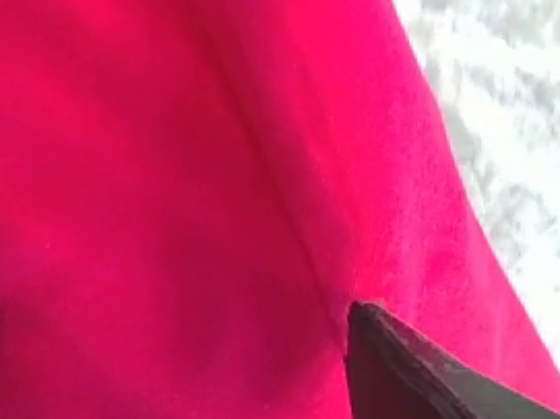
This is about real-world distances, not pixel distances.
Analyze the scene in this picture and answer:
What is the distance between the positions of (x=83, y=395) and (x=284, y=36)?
0.080 m

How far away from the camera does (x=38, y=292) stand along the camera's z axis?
0.148m

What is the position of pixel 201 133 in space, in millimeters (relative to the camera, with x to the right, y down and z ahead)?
(-16, -15, 157)

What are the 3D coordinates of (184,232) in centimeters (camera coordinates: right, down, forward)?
(-1.9, 0.5, 16.0)

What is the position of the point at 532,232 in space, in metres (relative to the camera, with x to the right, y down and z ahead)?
(0.070, 0.006, 0.235)

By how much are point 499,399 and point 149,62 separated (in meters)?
0.087

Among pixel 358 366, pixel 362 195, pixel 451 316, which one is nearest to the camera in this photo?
pixel 358 366

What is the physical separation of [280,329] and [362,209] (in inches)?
1.20

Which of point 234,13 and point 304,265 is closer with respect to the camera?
point 234,13

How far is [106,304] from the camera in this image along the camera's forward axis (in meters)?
0.155

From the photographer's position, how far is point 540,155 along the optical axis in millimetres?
230

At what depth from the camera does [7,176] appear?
5.50 inches

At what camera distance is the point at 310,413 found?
0.181m

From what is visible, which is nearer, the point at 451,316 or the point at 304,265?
the point at 304,265

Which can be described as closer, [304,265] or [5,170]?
[5,170]

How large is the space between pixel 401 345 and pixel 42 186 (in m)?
0.070

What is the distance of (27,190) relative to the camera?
14.2 cm

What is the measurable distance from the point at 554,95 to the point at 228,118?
0.356 ft

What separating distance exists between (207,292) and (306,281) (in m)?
0.022

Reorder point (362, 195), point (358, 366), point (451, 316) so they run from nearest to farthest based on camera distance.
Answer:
point (358, 366)
point (362, 195)
point (451, 316)

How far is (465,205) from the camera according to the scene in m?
0.203

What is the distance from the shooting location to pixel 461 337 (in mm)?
213

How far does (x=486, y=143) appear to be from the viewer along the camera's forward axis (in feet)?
0.709
